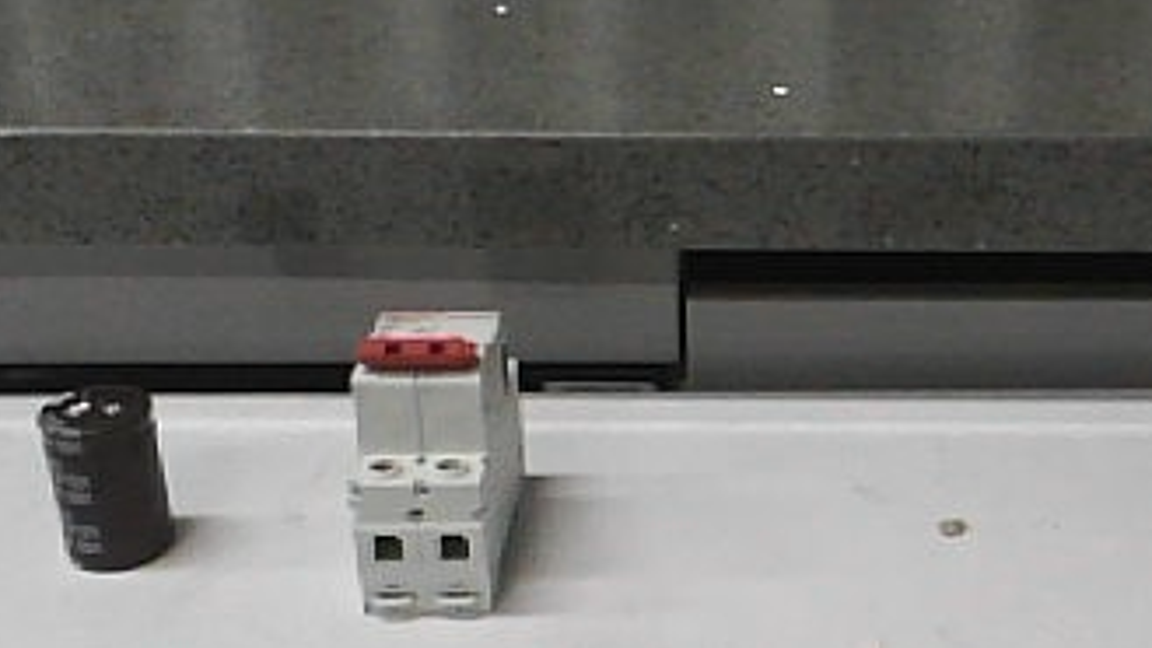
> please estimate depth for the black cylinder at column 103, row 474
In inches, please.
Roughly 18.9 inches.
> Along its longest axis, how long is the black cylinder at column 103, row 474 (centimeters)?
Roughly 5.3 centimeters.
